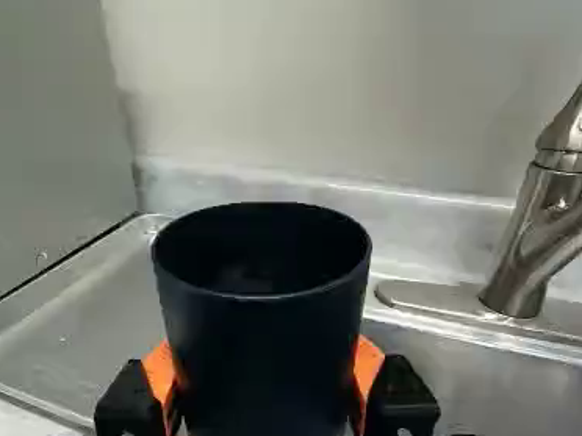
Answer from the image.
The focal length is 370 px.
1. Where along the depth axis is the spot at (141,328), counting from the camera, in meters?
0.360m.
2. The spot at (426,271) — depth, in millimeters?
481mm or so.
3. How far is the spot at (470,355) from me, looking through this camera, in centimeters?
The depth is 37.3cm.
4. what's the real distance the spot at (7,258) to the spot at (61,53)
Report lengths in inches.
Close to 8.5in.
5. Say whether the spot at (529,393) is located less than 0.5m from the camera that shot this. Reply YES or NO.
YES
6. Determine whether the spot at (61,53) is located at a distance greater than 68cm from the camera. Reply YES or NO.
NO
